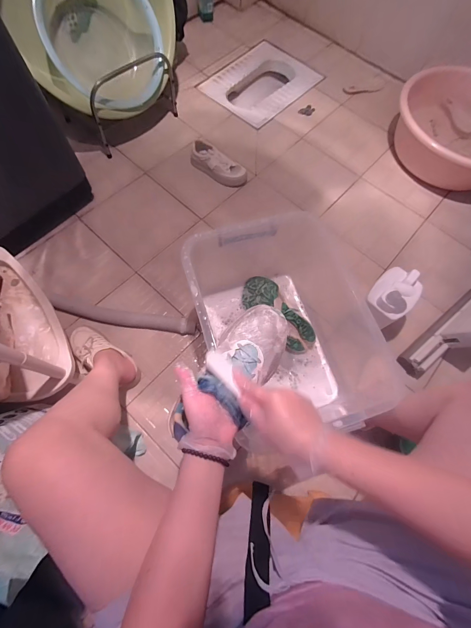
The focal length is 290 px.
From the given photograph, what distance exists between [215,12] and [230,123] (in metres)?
0.729

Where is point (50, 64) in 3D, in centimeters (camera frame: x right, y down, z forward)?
(-55.7, -74.8, 86.5)

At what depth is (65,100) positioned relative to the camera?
0.929m

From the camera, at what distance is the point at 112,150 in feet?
3.596

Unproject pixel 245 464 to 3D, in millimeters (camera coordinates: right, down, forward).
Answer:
(28, 401, 767)

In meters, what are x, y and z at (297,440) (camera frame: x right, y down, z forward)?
(0.072, 0.147, 0.335)

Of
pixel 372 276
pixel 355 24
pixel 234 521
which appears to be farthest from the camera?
pixel 355 24

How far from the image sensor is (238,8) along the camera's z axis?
1.454 metres

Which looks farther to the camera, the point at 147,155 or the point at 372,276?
the point at 147,155

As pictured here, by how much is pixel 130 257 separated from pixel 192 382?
2.136 feet

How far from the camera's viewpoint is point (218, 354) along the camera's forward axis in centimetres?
43.0

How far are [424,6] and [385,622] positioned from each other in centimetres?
188.4

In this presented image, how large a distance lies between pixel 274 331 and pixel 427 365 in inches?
24.15

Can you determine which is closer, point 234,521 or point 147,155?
point 234,521

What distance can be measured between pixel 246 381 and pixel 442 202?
3.758 feet

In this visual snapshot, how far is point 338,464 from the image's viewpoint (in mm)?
316

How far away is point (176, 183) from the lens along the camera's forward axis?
107.2 centimetres

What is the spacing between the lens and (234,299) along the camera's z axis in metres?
0.850

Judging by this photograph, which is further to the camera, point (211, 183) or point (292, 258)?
point (211, 183)

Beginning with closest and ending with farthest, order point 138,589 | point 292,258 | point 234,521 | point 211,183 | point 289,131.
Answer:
point 138,589
point 234,521
point 292,258
point 211,183
point 289,131

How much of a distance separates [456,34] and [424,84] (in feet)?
0.758

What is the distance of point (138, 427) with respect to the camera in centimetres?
76.4

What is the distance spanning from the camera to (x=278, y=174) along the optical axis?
1.121 metres
